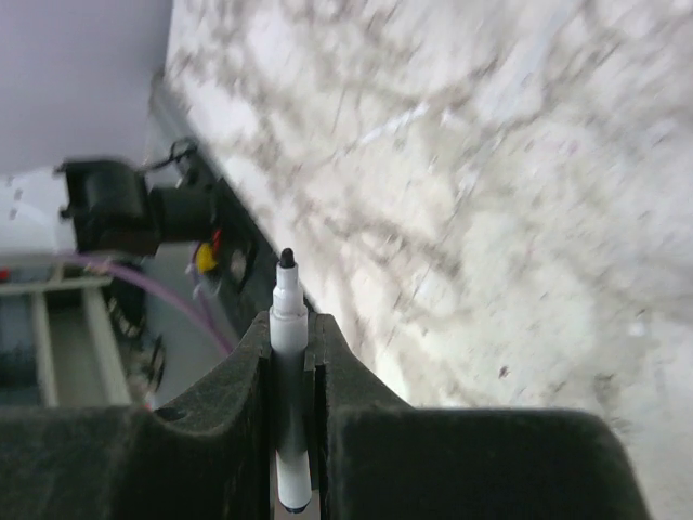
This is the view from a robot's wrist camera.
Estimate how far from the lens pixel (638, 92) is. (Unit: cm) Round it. 18cm.
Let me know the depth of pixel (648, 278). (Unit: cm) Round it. 18cm.
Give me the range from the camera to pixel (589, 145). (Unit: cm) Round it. 19cm.
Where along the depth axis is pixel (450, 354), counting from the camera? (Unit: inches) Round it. 10in.
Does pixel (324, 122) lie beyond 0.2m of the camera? Yes.
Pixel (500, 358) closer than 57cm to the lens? Yes.
